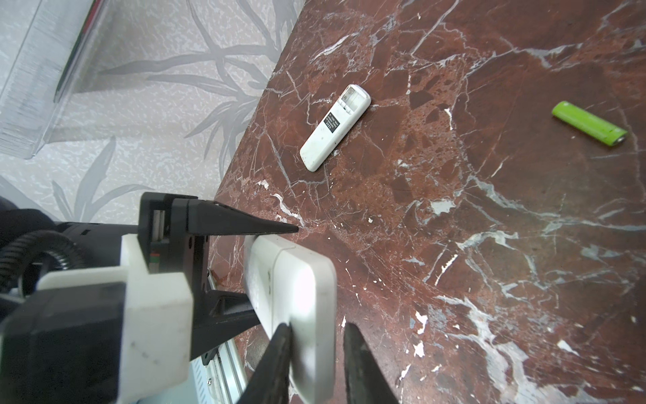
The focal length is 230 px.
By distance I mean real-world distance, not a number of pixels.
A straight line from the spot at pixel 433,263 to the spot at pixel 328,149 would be 21 centimeters long.
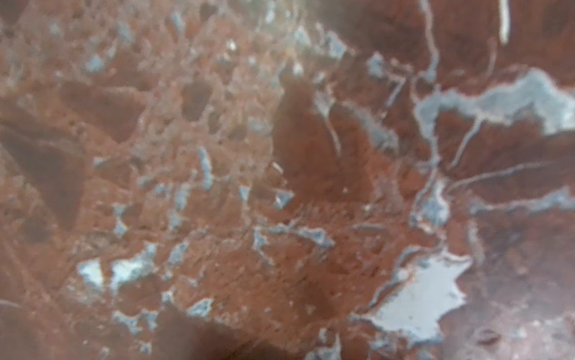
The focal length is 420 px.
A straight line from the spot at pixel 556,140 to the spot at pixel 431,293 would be 3 centimeters long.
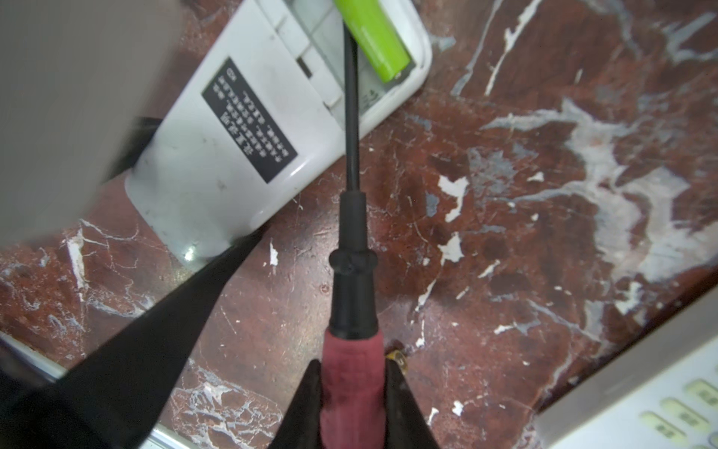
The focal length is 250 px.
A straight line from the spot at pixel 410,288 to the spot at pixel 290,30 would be 10 centimeters long.
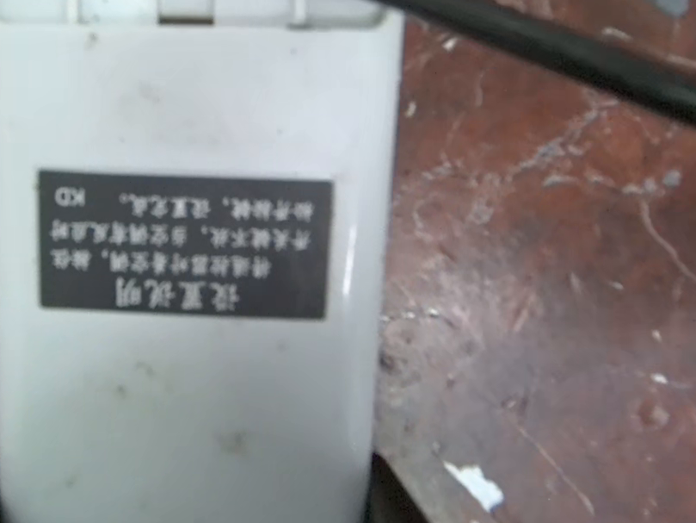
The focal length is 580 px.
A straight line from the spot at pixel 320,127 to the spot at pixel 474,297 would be 4 centimeters long.
